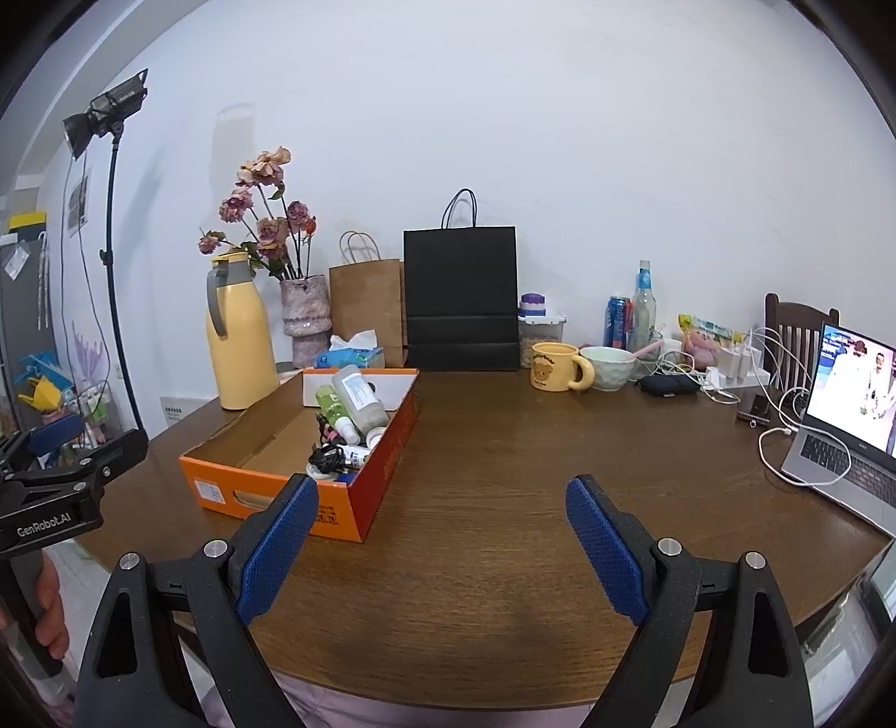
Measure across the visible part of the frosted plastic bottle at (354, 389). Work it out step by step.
Real span ≈ 9.0 cm
Edge pixels: (342, 368), (376, 427)
Span in the image = √((376 − 342)² + (427 − 368)²) = 68 px
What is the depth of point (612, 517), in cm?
8.1
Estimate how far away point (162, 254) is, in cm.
88.9
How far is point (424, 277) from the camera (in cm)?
73.0
